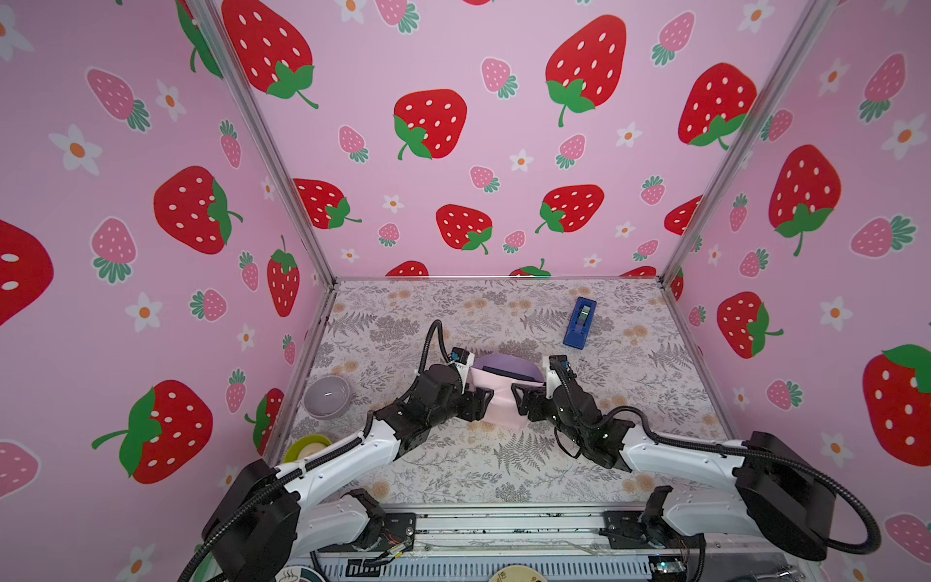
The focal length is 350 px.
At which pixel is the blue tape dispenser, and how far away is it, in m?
(579, 324), 1.045 m
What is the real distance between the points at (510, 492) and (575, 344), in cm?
45.1
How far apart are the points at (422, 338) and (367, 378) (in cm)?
19.5
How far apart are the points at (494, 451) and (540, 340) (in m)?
0.37
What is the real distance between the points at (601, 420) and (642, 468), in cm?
10.5
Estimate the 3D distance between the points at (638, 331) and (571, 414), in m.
0.58
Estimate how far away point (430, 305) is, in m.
1.17
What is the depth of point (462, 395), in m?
0.74
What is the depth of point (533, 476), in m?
0.83
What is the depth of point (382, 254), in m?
1.19
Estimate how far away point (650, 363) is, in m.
1.03
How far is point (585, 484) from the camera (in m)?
0.82
